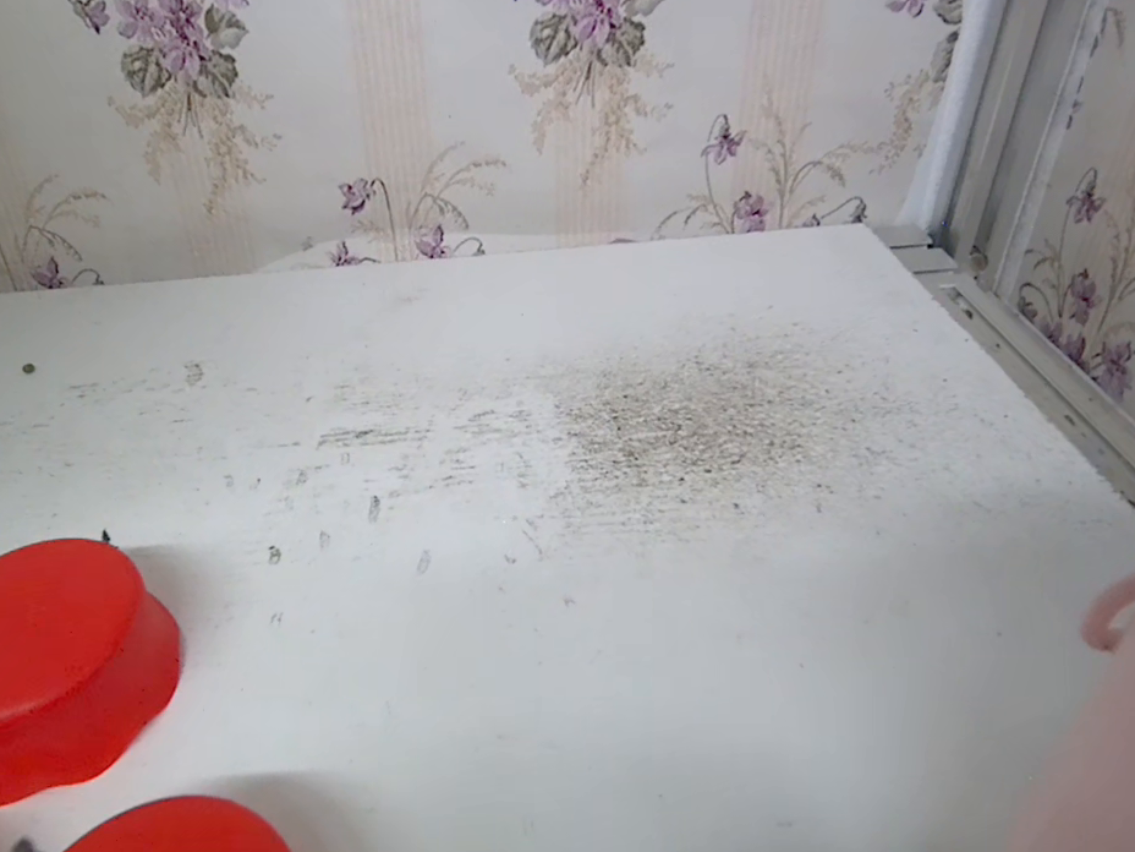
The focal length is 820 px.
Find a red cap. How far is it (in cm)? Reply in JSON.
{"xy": [44, 648], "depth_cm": 22.6}
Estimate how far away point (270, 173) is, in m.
0.477
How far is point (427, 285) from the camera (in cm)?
43.5
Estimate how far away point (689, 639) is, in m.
0.251
